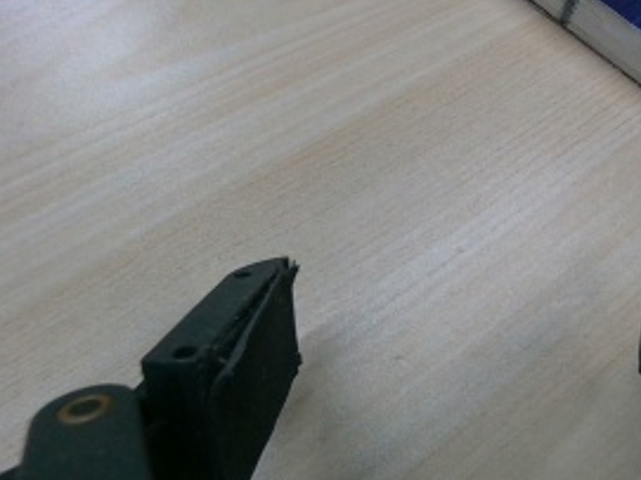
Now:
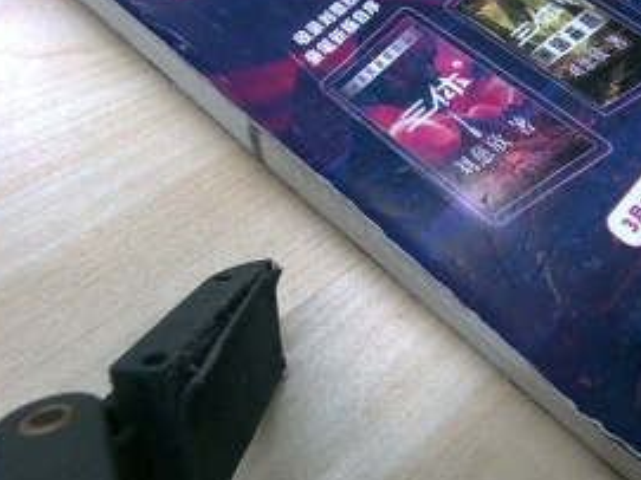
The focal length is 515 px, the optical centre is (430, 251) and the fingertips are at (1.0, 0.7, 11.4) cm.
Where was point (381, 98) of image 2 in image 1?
out of view
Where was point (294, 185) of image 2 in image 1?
[592, 40]
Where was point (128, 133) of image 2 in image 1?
[460, 1]
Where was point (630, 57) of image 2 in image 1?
out of view
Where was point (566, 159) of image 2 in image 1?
out of view
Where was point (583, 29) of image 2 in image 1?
out of view
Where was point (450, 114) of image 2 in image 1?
out of view
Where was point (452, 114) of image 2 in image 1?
out of view
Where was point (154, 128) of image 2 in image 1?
out of view
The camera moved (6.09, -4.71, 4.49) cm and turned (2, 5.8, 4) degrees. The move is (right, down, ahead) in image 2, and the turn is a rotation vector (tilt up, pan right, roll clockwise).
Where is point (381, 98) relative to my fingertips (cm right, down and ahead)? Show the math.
Same point in image 1: out of view, so can't triangulate
Estimated depth ≈ 12.6 cm
Right of the camera = (x - centre x) · depth / focal length = (381 - 430) · 12.6 / 515 = -1.2 cm
Down from the camera = (y - centre y) · depth / focal length = (98 - 251) · 12.6 / 515 = -3.7 cm
From the fingertips = (right, down, depth) - fingertips = (-1.2, -3.7, 12.6) - (1.0, 0.7, 11.4) = (-2.2, -4.4, 1.2) cm
Between the fingers? no
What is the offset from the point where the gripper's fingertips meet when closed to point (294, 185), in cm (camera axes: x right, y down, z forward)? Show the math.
Same point in image 1: (592, 40)
Lens distortion: small
Corrected for the turn = (592, 40) rotated by (-2, -5.8, -4) degrees = (521, 57)
Shift in x = 521 - 294 = 227 px
Pixels from centre = 521 - 430 = 91 px
Depth = (focal length · move right - pixels from centre · move ahead) / shift = (515 · 6.09 - 91 · 4.49) / 227 = (3136.35 - 408.59) / 227 = 2727.76 / 227 = 12.0 cm
Right of the camera = (x - centre x) · depth / focal length = (294 - 430) · 12.0 / 515 = -3.2 cm
Down from the camera = (y - centre y) · depth / focal length = (185 - 251) · 12.0 / 515 = -1.5 cm
From the fingertips = (right, down, depth) - fingertips = (-3.2, -1.5, 12.0) - (1.0, 0.7, 11.4) = (-4.2, -2.2, 0.6) cm
Between the fingers? no
